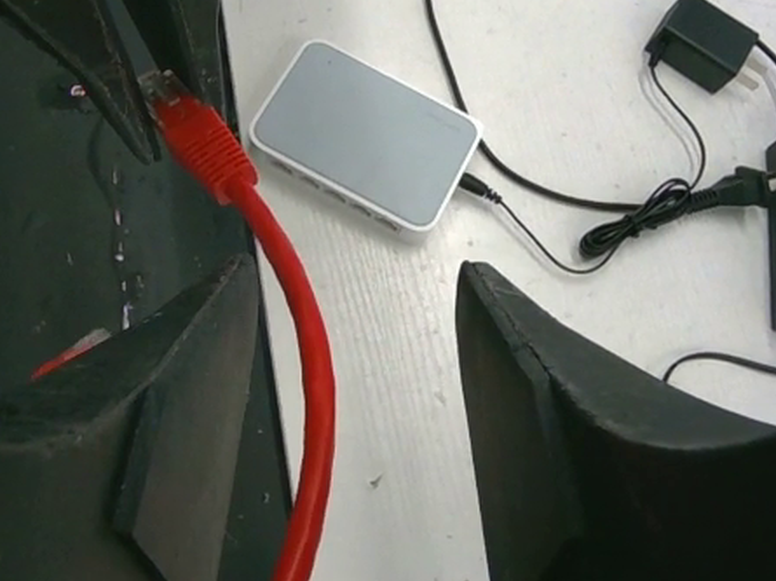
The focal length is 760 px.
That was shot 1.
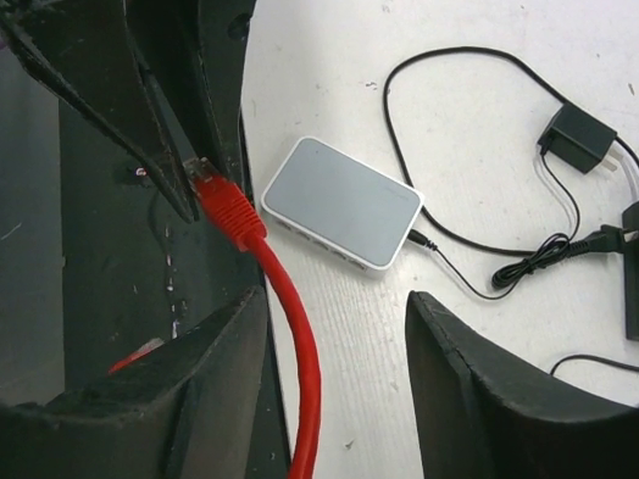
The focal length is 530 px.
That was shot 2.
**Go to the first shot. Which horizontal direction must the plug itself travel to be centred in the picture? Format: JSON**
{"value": "left"}

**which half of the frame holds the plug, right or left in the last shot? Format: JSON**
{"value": "right"}

